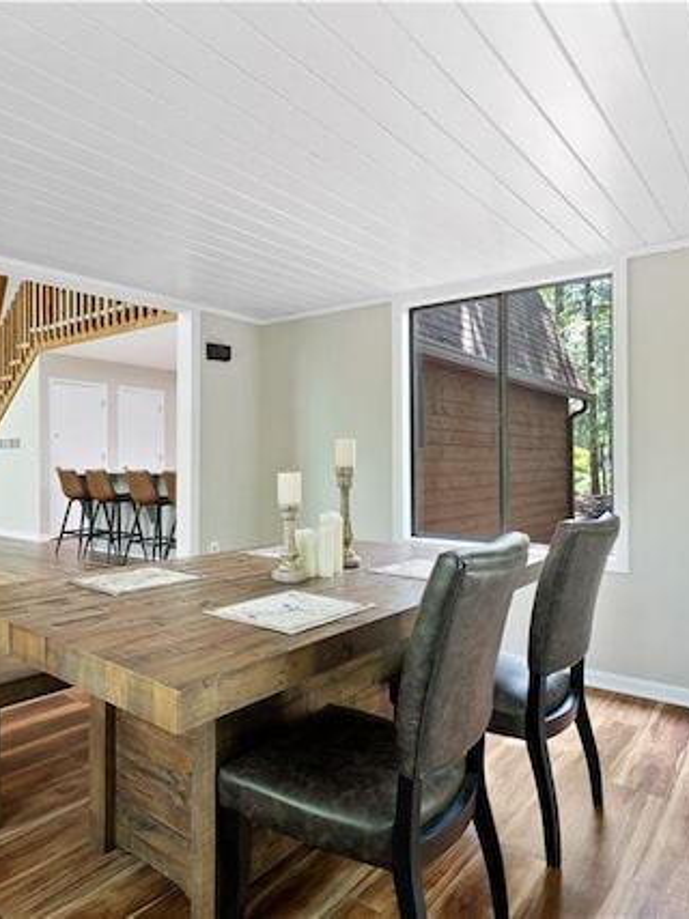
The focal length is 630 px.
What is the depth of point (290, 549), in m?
2.041
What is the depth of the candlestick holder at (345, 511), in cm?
234.2
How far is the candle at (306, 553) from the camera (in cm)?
214.1
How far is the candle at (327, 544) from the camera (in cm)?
216.1
